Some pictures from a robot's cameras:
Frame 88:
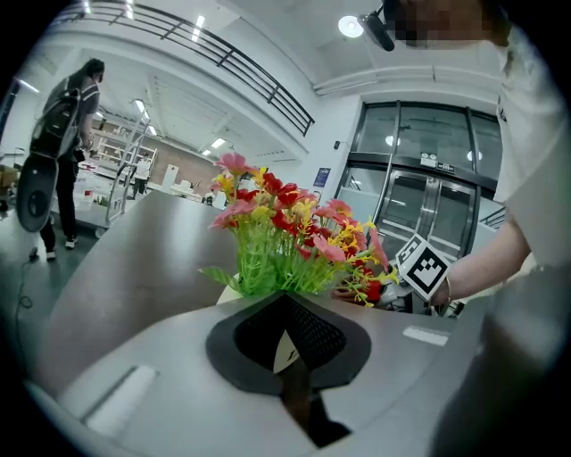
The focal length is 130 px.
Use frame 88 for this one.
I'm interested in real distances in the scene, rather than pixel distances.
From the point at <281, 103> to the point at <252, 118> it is 106 centimeters.
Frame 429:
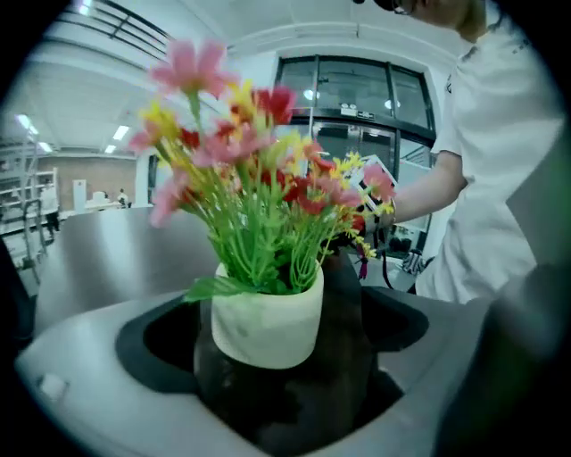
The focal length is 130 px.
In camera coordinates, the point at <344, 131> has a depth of 214 centimeters.
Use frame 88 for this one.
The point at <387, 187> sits 211 centimeters from the camera.
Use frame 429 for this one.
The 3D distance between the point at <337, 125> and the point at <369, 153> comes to 83 centimeters.
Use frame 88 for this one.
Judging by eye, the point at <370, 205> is 233 centimeters from the camera.
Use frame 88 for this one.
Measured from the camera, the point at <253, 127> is 240 centimeters away.
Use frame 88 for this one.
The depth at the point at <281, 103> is 248 centimeters.
